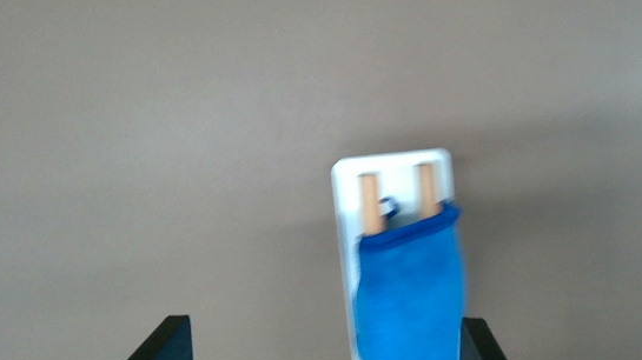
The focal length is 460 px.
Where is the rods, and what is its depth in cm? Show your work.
Position in the image: (371, 204)
Opposite edges: (370, 174), (374, 233)
Span in the image = sqrt((374 - 370)^2 + (233 - 174)^2) = 59 px
Physical span: about 3.9 cm
Depth = focal length * physical span / span in the image = 460 * 3.9 / 59 = 30.4 cm
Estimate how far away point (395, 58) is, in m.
0.420
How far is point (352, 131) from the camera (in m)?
0.428
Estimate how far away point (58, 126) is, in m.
0.443
